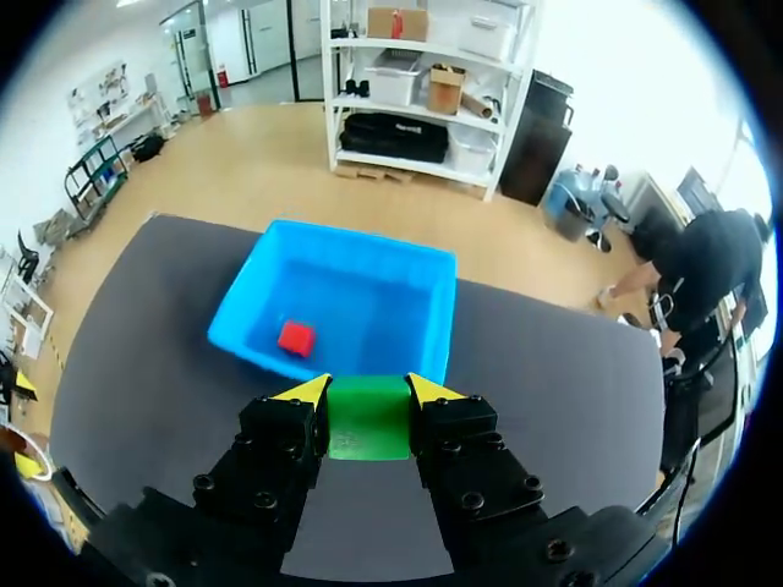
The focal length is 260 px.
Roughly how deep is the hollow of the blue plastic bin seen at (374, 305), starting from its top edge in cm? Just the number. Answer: 7
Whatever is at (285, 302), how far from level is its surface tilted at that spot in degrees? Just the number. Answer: 4
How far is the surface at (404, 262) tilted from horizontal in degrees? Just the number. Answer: 85
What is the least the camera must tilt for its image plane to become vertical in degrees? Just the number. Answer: 58
